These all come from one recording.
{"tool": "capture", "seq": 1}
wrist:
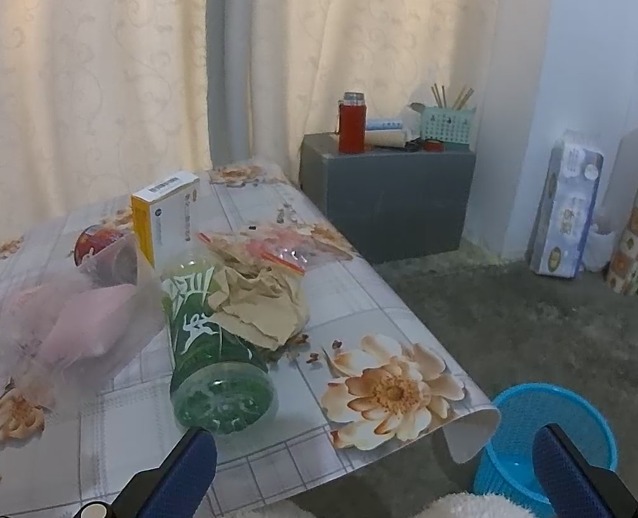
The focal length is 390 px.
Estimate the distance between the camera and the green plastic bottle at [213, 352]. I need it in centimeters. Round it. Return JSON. {"answer_cm": 23}
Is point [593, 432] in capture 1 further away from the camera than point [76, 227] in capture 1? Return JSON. {"answer": false}
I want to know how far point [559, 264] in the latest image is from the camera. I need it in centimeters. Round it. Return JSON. {"answer_cm": 121}
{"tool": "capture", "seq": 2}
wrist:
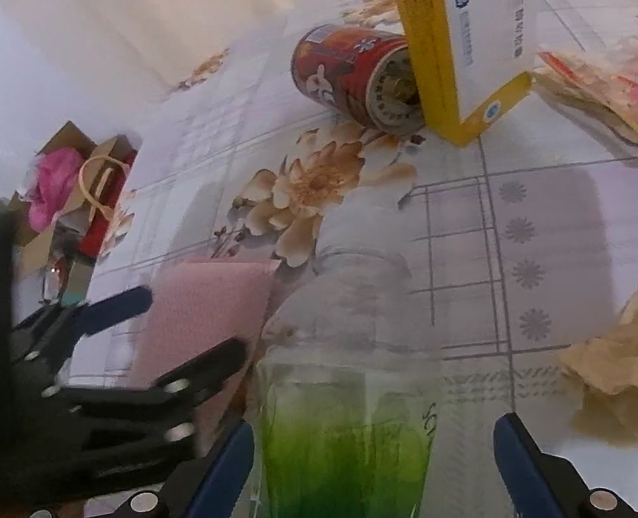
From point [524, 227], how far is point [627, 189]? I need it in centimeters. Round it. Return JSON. {"answer_cm": 7}
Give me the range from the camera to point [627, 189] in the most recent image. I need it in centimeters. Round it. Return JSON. {"answer_cm": 16}
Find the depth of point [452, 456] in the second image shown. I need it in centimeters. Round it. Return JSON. {"answer_cm": 14}
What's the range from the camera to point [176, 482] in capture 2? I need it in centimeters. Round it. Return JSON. {"answer_cm": 8}
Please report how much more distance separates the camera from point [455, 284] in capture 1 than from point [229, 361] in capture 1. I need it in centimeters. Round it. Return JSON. {"answer_cm": 97}
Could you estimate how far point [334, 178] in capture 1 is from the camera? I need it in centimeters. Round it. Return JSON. {"answer_cm": 112}
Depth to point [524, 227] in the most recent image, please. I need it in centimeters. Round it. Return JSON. {"answer_cm": 18}
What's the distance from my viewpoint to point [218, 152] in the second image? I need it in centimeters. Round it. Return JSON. {"answer_cm": 36}
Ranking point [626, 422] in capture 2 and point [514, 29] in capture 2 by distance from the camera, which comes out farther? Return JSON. {"answer": "point [514, 29] in capture 2"}
